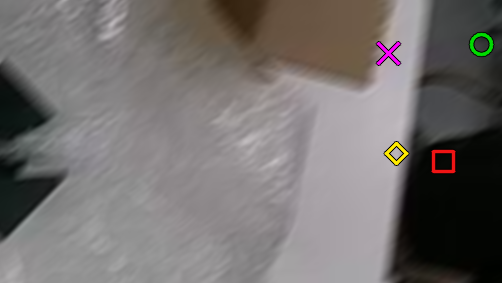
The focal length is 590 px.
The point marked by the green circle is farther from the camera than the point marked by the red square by 178.1 centimeters.
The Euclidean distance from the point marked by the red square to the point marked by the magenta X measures 76.8 centimeters.
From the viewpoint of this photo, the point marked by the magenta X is 69.7 centimeters away.
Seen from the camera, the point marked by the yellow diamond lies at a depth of 64.1 centimeters.
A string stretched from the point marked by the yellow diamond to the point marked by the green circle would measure 281.6 centimeters.
